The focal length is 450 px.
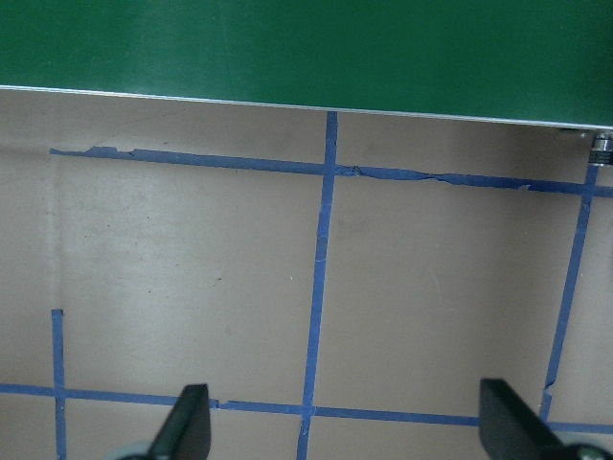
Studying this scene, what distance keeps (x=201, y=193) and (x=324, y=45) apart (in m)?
0.172

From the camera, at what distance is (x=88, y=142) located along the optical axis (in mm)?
397

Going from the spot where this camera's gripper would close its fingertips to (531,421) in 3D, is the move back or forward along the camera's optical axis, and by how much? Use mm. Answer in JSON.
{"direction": "back", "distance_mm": 44}

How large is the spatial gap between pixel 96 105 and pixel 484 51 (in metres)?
0.320

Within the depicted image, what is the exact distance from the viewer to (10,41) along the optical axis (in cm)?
31.4

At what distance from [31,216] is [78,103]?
4.48 inches

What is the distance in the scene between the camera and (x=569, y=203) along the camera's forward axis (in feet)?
1.341

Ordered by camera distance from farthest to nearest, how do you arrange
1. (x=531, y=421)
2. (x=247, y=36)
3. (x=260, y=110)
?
(x=260, y=110) > (x=247, y=36) > (x=531, y=421)

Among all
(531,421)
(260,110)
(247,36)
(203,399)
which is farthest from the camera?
(260,110)

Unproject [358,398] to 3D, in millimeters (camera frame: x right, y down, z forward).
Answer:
(50, 168, 445)

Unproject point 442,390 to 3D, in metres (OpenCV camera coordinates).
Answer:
(0.134, 0.160, 0.444)

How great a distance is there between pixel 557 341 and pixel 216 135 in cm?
38.0

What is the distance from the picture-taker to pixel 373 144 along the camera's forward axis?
1.306 feet

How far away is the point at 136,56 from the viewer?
314 mm

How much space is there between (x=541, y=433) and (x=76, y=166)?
0.409 metres

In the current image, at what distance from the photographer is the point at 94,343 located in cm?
43.3

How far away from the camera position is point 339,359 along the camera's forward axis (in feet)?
1.434

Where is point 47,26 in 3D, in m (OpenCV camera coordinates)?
(-0.184, -0.144, 0.312)

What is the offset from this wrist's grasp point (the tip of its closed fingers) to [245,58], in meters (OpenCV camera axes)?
(-0.056, -0.178, 0.154)

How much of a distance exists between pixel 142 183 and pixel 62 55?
12.3 centimetres

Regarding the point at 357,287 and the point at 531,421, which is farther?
the point at 357,287

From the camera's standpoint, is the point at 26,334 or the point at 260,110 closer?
the point at 260,110

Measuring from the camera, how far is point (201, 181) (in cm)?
40.4

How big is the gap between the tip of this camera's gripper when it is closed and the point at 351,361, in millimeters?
288

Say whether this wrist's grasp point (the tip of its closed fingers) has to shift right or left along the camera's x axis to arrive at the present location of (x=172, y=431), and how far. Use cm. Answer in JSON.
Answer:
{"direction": "left", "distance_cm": 4.7}

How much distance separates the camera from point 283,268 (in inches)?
16.52

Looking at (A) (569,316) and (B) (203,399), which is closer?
(B) (203,399)
